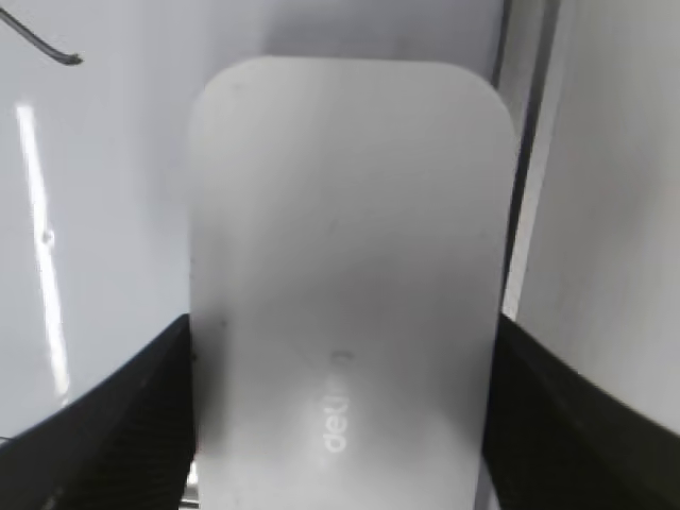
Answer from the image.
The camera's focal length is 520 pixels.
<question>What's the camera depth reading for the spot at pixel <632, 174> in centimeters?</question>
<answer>Depth: 15.3 centimetres.</answer>
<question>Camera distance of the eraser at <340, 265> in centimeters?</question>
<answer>The camera is 10.3 centimetres from the eraser at <340, 265>.</answer>
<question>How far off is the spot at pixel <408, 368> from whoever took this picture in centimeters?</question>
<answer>It's roughly 10.7 centimetres from the lens.</answer>
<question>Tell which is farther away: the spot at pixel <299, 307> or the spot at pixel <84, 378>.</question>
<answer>The spot at pixel <84, 378> lies farther out.</answer>
